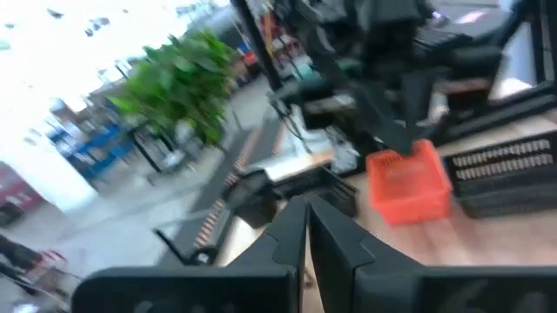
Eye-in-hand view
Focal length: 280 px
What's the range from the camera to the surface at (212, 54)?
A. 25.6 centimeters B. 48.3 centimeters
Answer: B
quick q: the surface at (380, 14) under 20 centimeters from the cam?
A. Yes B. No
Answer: B
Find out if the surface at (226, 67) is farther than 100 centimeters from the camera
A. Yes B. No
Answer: B
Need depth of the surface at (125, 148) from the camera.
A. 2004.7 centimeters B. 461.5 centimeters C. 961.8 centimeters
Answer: B
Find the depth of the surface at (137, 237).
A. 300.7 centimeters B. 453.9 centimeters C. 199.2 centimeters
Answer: A
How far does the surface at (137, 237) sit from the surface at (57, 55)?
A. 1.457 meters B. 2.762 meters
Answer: B
